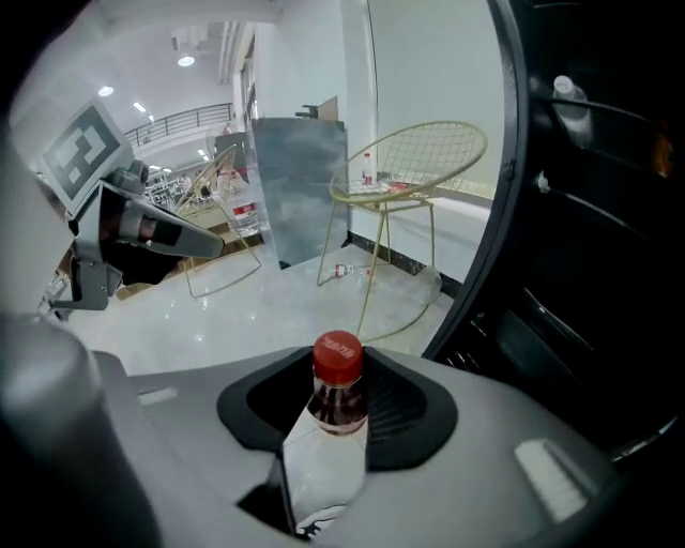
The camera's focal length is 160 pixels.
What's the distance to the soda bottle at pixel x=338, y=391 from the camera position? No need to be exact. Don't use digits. ten centimetres
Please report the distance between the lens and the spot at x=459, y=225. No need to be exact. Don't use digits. fifty-four centimetres
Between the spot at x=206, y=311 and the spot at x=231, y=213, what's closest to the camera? the spot at x=206, y=311
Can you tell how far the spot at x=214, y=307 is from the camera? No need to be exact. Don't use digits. seventy centimetres
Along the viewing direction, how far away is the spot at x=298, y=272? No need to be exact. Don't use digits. ninety-three centimetres
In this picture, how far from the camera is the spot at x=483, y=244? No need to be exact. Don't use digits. twenty centimetres
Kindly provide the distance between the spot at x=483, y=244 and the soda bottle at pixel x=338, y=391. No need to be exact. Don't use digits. twenty-eight centimetres
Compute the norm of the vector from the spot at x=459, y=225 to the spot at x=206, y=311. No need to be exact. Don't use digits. one hundred twenty-one centimetres
